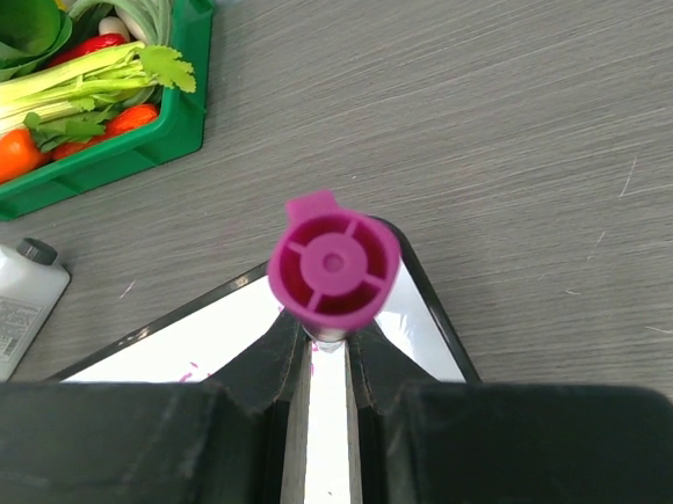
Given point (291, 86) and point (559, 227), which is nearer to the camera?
point (559, 227)

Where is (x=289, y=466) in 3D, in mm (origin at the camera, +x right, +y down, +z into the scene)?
(-7, 33, 69)

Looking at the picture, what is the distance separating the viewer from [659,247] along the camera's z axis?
261 mm

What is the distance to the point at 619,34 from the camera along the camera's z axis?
310 millimetres

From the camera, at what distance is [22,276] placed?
449 millimetres

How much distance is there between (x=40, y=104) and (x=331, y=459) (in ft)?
1.58

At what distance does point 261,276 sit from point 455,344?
88 millimetres

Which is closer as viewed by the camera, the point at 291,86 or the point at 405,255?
the point at 405,255

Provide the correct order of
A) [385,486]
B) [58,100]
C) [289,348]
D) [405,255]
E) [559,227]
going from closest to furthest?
1. [385,486]
2. [289,348]
3. [405,255]
4. [559,227]
5. [58,100]

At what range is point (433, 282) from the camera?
12.36 inches

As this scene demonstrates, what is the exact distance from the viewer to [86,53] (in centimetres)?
46.8

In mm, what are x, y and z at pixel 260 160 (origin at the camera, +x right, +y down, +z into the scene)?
(-70, -85, 421)

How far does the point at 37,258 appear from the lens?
463 mm

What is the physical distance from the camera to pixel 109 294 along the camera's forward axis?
459 mm

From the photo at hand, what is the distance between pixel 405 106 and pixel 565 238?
0.539ft

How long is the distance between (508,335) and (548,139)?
0.14m

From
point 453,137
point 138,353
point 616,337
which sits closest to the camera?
point 138,353

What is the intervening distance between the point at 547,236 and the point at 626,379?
94mm

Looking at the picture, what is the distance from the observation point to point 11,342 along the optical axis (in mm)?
469

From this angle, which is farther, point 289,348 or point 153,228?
point 153,228

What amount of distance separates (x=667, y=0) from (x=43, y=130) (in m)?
0.53

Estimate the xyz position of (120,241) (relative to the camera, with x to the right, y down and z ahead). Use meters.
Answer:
(-0.228, -0.011, 0.477)

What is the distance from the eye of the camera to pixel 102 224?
1.635 ft
